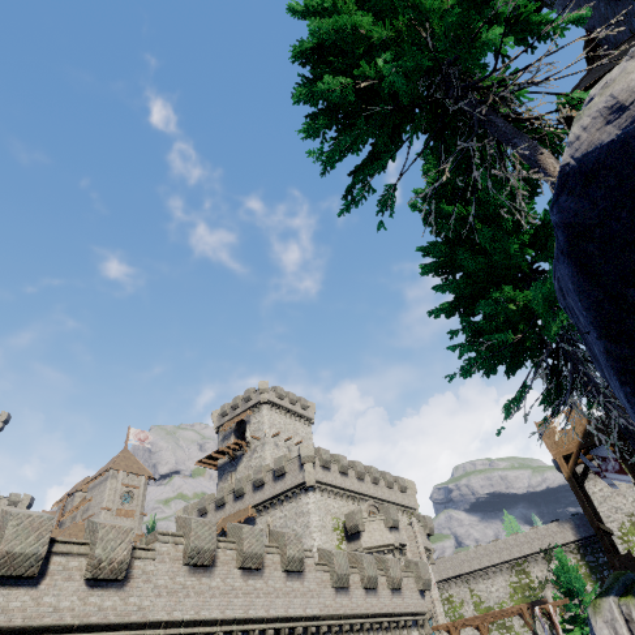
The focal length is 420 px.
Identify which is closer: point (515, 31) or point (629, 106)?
point (629, 106)

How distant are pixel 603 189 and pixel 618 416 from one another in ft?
21.5

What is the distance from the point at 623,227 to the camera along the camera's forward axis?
268 centimetres

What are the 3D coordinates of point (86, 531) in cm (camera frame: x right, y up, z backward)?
(-891, -831, -1652)

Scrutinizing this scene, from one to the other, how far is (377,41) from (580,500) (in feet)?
88.6

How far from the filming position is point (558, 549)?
3750 cm

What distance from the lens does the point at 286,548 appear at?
72.8 feet

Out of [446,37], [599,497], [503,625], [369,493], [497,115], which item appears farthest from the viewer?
[503,625]

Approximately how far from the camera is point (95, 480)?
6164cm

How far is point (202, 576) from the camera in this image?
18.4 meters

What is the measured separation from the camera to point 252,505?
1682 inches

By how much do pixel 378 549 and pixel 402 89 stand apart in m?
40.7

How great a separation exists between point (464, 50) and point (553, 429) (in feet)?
87.3

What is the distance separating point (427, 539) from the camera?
43.1m

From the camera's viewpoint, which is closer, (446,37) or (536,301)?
(446,37)

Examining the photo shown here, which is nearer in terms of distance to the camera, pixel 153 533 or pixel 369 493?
pixel 153 533

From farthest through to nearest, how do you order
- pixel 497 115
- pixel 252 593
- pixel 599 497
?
pixel 599 497
pixel 252 593
pixel 497 115

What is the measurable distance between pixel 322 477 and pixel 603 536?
79.5 feet

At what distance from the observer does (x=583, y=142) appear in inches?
117

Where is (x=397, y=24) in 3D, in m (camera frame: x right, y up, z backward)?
(1.22, 4.45, -6.30)

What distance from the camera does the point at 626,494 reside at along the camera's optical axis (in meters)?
48.4

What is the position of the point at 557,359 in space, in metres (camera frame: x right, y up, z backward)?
(5.44, -0.95, -9.23)

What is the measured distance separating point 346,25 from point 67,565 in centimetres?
1826
